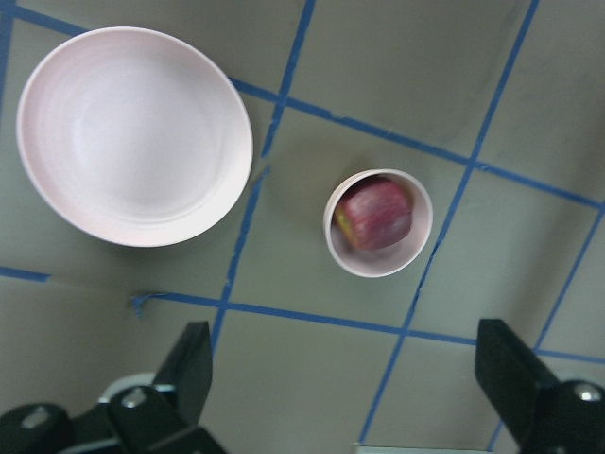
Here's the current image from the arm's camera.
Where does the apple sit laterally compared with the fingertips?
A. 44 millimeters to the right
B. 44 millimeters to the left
A
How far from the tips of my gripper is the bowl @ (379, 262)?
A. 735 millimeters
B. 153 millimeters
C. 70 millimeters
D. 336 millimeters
D
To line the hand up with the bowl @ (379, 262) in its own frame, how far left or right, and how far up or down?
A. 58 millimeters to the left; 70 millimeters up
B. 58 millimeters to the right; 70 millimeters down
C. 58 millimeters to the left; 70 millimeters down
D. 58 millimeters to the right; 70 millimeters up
B
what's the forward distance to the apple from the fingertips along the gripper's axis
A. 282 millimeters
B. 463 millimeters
A
